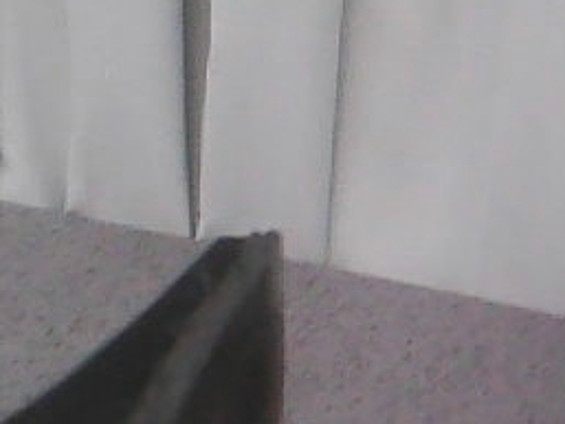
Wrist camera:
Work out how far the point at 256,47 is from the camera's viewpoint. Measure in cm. The point at 256,47 sits about 65 cm away.
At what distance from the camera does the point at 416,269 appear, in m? Close to 0.72 m.
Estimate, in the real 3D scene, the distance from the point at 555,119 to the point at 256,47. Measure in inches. Roughly 7 in in a straight line.
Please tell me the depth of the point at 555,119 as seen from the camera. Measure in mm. Roughly 635 mm.
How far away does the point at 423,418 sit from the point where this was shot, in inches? Approximately 24 in.
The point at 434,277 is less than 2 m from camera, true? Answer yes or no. Yes
